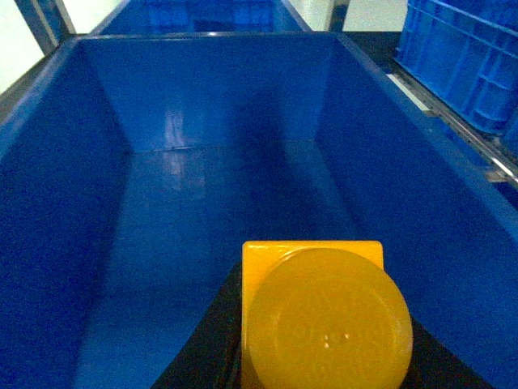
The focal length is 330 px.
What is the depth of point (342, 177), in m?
0.445
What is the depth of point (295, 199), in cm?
45.0
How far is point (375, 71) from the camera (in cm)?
35.9
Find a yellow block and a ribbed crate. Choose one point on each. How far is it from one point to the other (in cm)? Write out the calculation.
Yellow block: at (324, 317), depth ≈ 6.3 cm
Ribbed crate: at (461, 57), depth ≈ 63.3 cm
Offset in the image plane ≈ 48.5 cm
Depth offset = 63.3 - 6.3 = 57.0 cm
Total distance = √(offset in the image plane² + depth offset²) = √(48.5² + 57.0²) = 74.8 cm
